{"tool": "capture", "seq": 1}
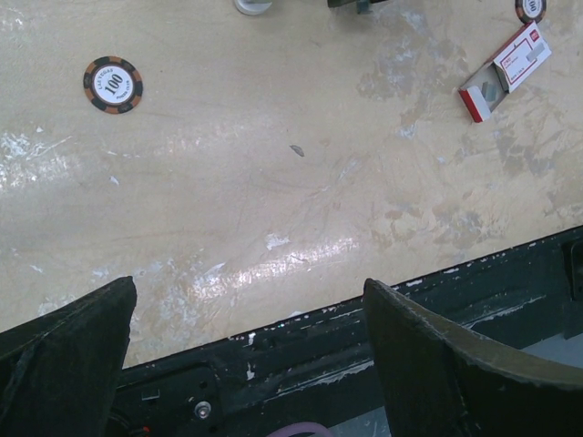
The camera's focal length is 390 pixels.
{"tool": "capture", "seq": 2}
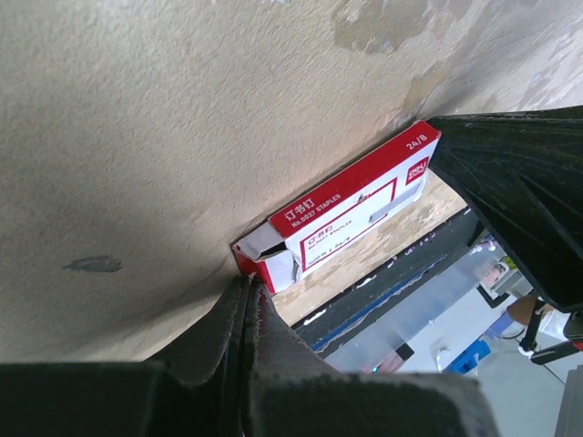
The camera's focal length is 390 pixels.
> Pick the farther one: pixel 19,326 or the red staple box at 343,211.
The red staple box at 343,211
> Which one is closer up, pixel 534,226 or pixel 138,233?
Pixel 138,233
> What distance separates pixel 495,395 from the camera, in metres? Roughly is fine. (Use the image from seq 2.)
2.88 m
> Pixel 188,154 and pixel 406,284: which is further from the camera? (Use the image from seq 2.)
Pixel 406,284
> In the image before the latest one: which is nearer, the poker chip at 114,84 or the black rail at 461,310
The poker chip
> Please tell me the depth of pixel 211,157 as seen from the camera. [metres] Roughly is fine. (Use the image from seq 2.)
0.09 m
